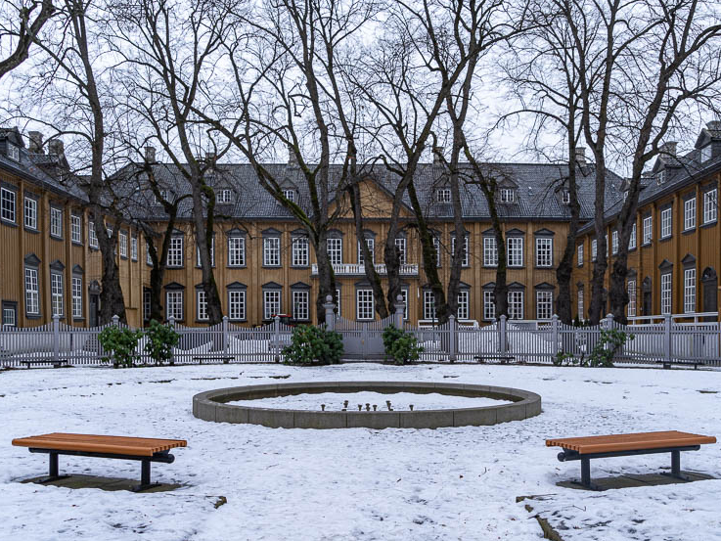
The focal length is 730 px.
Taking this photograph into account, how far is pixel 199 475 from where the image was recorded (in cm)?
728

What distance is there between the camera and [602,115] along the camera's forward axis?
83.0 ft

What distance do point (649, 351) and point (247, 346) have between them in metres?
12.5

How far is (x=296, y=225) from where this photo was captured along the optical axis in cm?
4770

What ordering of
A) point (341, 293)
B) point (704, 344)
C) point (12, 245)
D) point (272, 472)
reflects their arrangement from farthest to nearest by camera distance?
point (341, 293), point (12, 245), point (704, 344), point (272, 472)

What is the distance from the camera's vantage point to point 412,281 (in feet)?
152

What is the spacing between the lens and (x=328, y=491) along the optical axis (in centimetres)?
660

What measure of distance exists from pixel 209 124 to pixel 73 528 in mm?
22950

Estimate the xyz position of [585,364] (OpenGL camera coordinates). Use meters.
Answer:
(6.89, -2.88, -22.41)

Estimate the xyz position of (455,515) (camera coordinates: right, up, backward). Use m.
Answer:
(0.77, -1.98, -5.92)

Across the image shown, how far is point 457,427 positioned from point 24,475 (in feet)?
17.4

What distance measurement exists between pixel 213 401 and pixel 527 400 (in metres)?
5.06

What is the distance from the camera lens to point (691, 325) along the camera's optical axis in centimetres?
2142

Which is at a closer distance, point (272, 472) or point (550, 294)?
point (272, 472)

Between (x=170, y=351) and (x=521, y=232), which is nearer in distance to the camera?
(x=170, y=351)

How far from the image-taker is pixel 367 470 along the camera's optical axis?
7.44 m

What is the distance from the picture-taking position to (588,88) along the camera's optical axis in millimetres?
25816

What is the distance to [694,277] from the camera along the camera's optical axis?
3029 centimetres

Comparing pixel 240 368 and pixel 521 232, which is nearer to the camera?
pixel 240 368

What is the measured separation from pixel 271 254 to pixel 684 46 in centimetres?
2972

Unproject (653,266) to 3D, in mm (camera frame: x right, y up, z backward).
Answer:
(13943, 185, -34743)

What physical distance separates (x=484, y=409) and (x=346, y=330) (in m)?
13.7

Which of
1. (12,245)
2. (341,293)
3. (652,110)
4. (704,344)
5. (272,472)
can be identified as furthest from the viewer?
(341,293)
